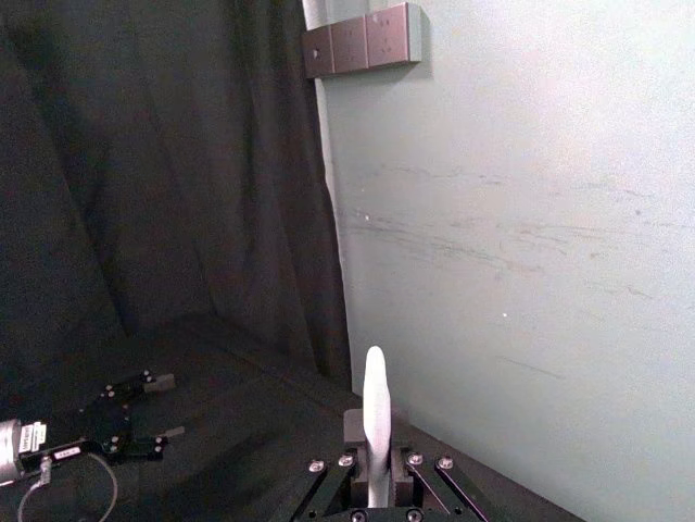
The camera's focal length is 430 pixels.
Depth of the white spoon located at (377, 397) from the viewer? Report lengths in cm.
14.2 cm.
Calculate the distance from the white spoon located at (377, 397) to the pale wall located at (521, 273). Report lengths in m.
0.627 m.
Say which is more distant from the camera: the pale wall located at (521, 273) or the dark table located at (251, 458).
The pale wall.
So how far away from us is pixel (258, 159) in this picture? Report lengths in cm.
87.1 cm.
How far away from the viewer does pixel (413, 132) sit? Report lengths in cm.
75.5 cm.
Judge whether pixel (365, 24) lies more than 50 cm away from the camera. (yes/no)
Yes.
